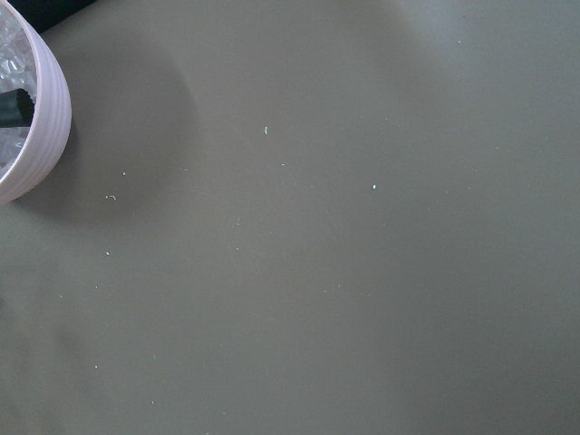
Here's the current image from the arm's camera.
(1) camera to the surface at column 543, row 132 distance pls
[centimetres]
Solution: About 36 cm.
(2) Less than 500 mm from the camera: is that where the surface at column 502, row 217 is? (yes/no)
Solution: Yes.
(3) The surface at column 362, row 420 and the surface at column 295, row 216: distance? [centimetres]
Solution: About 19 cm.
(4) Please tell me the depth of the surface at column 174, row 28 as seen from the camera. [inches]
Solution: About 16 in.
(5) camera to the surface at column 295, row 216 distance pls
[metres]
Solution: About 0.39 m.
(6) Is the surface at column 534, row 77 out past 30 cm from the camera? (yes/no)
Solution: Yes.
